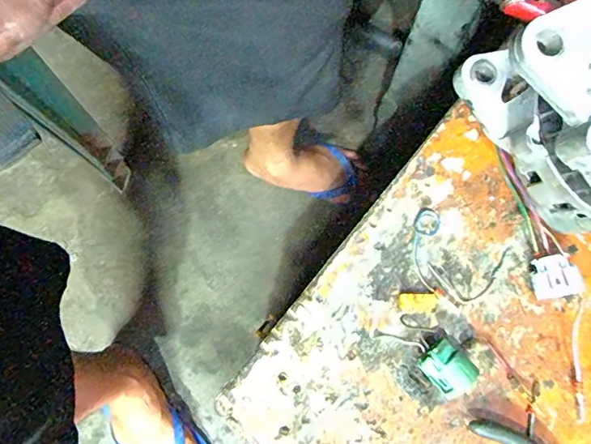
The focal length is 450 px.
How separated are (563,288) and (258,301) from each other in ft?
1.816

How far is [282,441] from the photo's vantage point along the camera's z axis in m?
0.273

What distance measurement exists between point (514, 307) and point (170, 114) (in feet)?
1.236

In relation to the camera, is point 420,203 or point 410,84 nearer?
point 420,203

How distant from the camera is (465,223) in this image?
1.041ft

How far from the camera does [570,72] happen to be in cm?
21.8

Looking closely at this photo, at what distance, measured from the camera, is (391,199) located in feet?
1.053

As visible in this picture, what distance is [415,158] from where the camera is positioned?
1.079 ft

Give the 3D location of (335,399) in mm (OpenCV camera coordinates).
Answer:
(25, 110, 281)

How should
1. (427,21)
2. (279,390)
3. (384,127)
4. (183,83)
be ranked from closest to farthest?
(279,390) → (183,83) → (427,21) → (384,127)

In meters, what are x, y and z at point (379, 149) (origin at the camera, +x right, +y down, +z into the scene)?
(0.147, -0.127, 0.793)

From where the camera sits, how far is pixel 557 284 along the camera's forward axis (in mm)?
290

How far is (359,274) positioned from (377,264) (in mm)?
14

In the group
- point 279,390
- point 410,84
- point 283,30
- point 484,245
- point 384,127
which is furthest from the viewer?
point 384,127

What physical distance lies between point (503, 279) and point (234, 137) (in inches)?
24.73

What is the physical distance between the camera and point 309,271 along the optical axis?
2.632 ft

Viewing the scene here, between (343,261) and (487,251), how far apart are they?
0.101 metres

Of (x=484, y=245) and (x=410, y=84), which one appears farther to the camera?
(x=410, y=84)

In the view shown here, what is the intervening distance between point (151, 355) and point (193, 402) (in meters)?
0.103

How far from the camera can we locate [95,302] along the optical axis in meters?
0.771

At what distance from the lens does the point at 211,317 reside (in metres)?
0.775

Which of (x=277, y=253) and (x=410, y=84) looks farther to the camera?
(x=277, y=253)

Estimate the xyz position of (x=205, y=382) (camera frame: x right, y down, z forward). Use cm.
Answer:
(-14.9, 26.3, 74.4)
